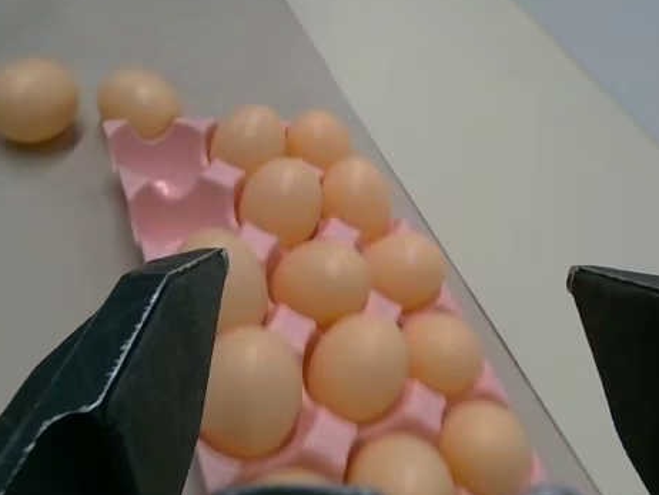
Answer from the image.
| distance to the spot at [471, 234] minus distance to the carton at [159, 170] | 72 millimetres |
